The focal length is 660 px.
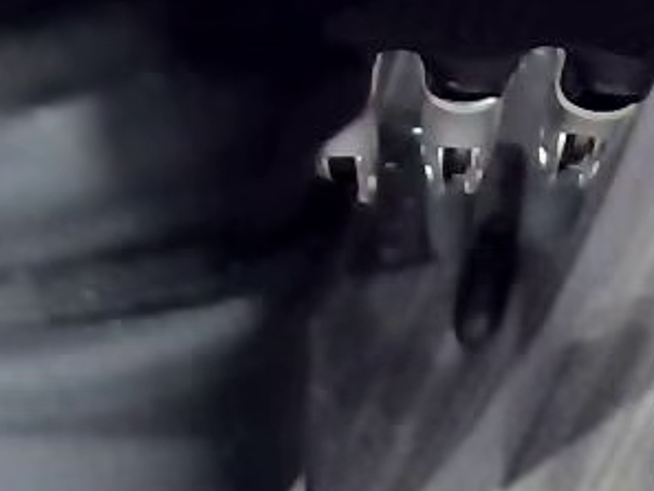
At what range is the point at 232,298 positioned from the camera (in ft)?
0.183

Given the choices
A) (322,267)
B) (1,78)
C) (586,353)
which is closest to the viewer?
(1,78)

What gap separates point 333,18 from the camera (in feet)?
0.190

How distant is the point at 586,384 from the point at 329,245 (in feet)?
1.897

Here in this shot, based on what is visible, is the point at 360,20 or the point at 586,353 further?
the point at 586,353

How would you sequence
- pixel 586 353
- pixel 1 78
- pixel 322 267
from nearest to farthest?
pixel 1 78 → pixel 322 267 → pixel 586 353

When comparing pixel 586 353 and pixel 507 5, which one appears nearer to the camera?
pixel 507 5

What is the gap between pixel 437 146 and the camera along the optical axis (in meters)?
0.197

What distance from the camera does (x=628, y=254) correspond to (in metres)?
0.570

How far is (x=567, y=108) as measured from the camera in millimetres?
137

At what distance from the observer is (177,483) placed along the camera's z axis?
0.063 m

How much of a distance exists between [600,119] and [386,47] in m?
0.091

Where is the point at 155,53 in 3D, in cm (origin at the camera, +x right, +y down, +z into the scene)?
(-1.0, -1.2, 4.7)

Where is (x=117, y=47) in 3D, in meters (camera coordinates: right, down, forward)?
(-0.012, -0.012, 0.046)

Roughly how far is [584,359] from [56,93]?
0.603m

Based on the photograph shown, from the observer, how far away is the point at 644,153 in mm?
571

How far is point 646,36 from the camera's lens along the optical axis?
0.080 metres

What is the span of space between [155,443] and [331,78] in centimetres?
3.6

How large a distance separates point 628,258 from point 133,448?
1.913 ft

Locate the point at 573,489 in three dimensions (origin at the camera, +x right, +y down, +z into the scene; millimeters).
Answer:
(228, 228, 576)

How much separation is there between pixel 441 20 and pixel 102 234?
3.8cm

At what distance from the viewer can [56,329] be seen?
0.056 m
